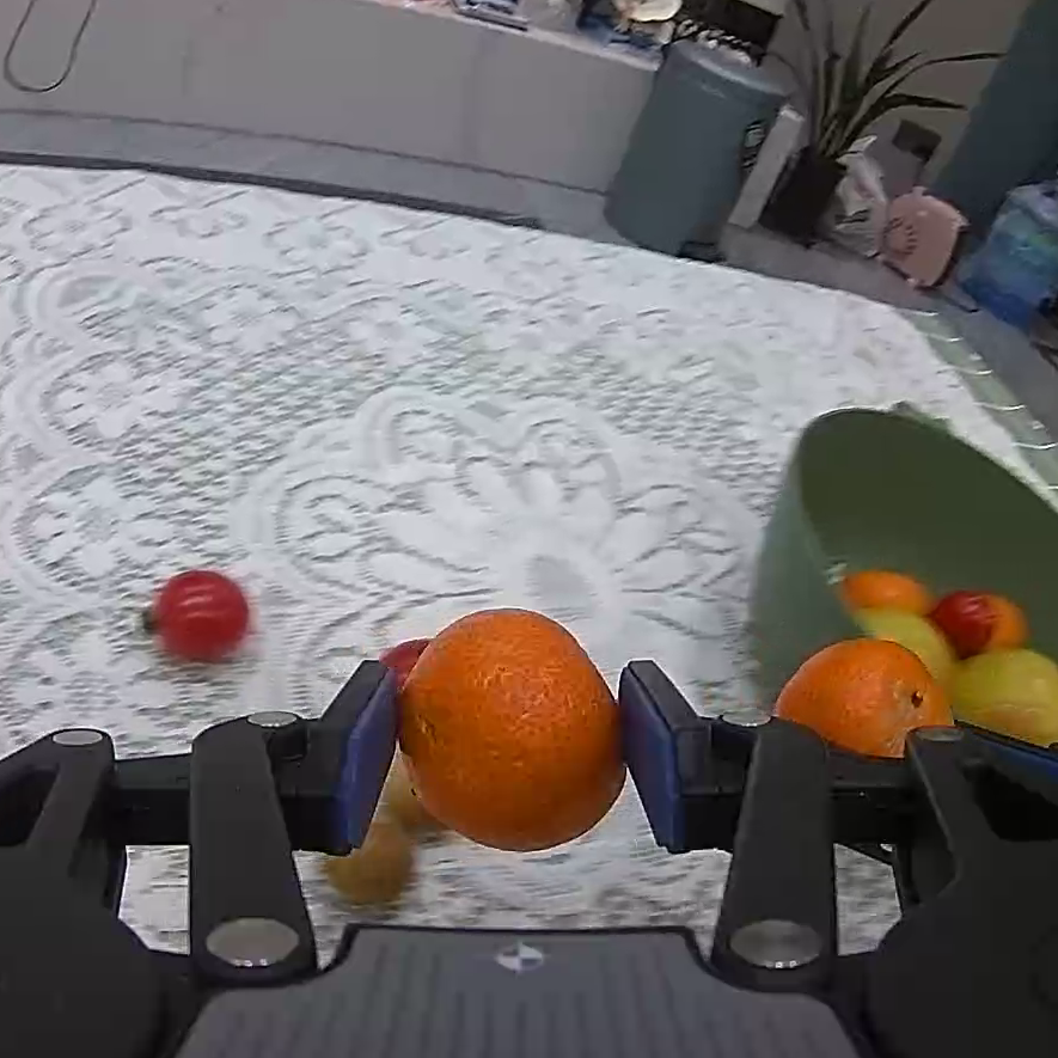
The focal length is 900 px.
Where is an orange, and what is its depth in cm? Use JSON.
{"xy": [509, 721], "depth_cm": 13.9}
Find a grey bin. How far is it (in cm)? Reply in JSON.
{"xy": [708, 111], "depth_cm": 158.4}
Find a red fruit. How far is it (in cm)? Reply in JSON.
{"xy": [197, 613], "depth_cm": 26.5}
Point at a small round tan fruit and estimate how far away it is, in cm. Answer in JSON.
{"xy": [377, 873], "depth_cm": 22.8}
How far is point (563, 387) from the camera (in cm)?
47.2
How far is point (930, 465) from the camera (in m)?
0.399
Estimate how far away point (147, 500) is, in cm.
31.9
